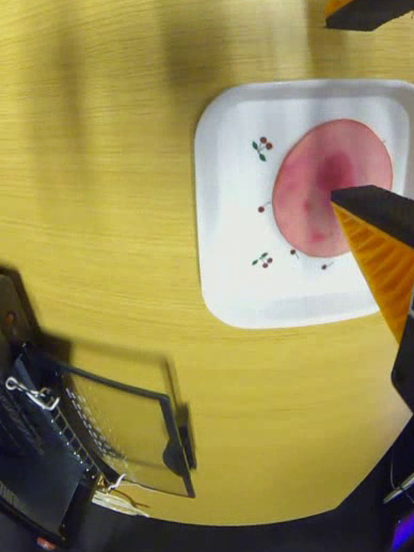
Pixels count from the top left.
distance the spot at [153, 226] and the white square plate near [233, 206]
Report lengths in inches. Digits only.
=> 2.4
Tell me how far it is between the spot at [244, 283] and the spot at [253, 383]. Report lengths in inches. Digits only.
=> 4.9
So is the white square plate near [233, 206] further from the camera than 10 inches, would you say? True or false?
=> False
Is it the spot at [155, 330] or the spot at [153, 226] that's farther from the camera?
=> spot at [155, 330]
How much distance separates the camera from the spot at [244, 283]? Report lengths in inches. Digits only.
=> 9.3
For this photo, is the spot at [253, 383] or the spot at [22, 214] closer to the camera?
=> spot at [22, 214]
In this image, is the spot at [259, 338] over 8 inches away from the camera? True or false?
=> True
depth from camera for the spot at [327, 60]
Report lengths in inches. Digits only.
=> 6.2
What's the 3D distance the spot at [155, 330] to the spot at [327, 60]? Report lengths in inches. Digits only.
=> 9.3
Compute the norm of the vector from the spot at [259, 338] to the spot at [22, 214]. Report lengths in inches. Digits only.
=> 9.0
